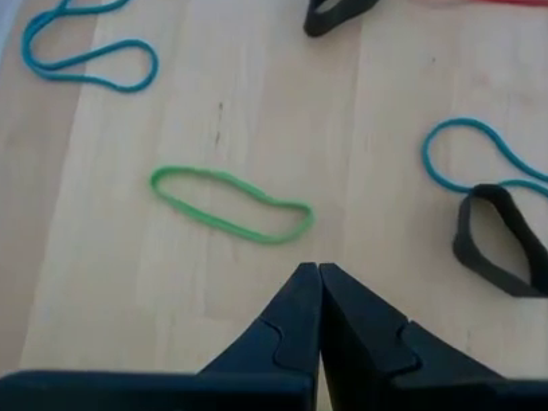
<question>Depth to pixel column 317, row 235, please. Use mm. Just the number.</question>
<answer>203</answer>
<question>how far away is pixel column 329, row 176 from the camera in this shot
Use mm. Just the number.</question>
<answer>209</answer>
<question>Between pixel column 269, row 351 and pixel column 28, row 97, which is nearer the lens?</question>
<answer>pixel column 269, row 351</answer>
<question>Does pixel column 206, row 380 sit beyond the 90 mm mark from the camera? Write 1 for yes and 0 for no.</question>
<answer>0</answer>
<question>I'd like the distance from the camera to pixel column 155, row 195. Use mm. Just the number.</question>
<answer>208</answer>
